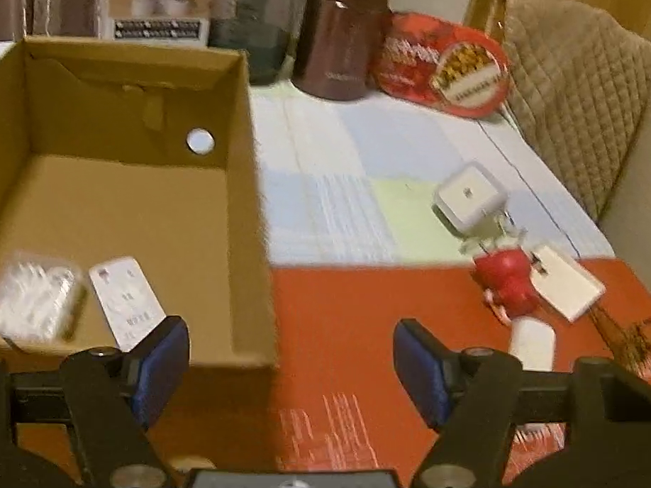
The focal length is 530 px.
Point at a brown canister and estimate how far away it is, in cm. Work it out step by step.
Pixel: (344, 25)
Edge pixels: (303, 19), (384, 36)
Apparent size = √((384 - 303)² + (36 - 19)²) = 83 px
True size ≈ 11.2 cm
Depth = focal length × true size / apparent size = 530 × 11.2 / 83 = 71.5 cm
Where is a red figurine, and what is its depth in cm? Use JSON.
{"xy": [507, 284], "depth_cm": 42.9}
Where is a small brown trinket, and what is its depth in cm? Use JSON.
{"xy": [627, 334], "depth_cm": 41.1}
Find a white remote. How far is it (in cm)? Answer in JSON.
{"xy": [128, 298], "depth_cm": 36.0}
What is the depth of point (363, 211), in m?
0.52
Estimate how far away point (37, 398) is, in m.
0.09
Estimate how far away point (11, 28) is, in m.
1.42
